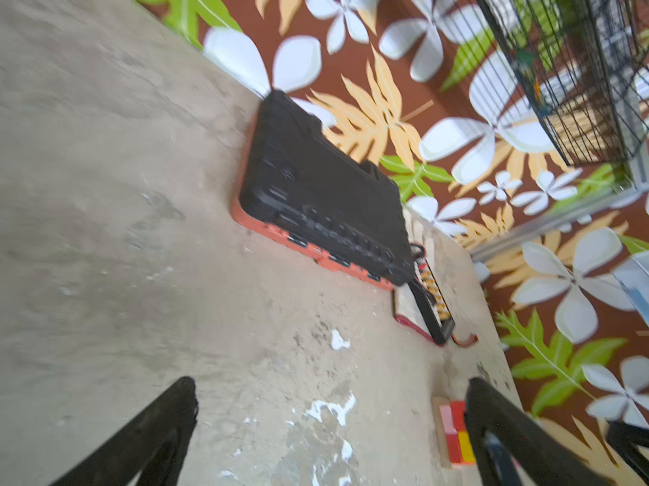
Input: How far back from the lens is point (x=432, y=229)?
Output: Roughly 68.0 centimeters.
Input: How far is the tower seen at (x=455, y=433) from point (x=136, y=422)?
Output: They're about 39.3 centimeters apart.
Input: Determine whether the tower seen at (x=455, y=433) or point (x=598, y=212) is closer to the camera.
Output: The tower seen at (x=455, y=433), by the look of it.
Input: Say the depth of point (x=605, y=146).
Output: Looks like 52.0 centimeters.
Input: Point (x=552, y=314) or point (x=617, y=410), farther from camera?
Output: That's point (x=552, y=314).
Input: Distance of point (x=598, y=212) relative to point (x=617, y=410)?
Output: Approximately 41.3 centimeters.
